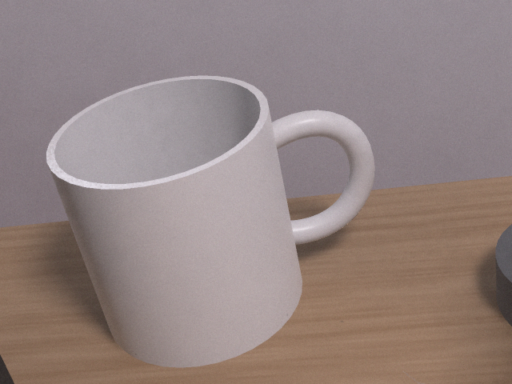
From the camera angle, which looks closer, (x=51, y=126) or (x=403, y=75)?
(x=403, y=75)

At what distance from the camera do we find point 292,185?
72.6cm

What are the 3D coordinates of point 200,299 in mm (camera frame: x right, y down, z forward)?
(-20, 38, 279)

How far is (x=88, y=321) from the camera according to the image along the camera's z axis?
0.330 meters

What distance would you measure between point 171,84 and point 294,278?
9.2cm

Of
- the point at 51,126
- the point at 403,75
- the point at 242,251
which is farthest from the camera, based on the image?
the point at 51,126

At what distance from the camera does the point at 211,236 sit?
0.268 meters

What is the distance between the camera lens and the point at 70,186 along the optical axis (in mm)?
266

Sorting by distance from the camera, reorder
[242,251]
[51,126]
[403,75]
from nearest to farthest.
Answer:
1. [242,251]
2. [403,75]
3. [51,126]

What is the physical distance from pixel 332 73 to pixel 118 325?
40.7 centimetres

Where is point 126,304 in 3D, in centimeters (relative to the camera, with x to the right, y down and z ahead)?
(-4.7, 4.1, 28.7)

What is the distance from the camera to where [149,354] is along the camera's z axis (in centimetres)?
29.9

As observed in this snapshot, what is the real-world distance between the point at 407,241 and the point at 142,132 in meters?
0.120

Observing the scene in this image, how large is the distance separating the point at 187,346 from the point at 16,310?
0.096 meters

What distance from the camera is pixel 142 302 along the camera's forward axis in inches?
11.11

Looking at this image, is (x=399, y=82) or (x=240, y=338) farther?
(x=399, y=82)

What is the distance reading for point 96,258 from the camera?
28.2cm

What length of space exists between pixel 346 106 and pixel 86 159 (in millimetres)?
396

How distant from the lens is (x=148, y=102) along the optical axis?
32.3 cm

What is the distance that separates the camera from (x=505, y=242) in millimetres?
291

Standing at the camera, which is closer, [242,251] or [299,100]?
[242,251]

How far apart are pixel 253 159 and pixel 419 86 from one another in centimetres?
42.2

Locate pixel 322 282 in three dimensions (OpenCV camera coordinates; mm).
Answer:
(27, 37, 323)
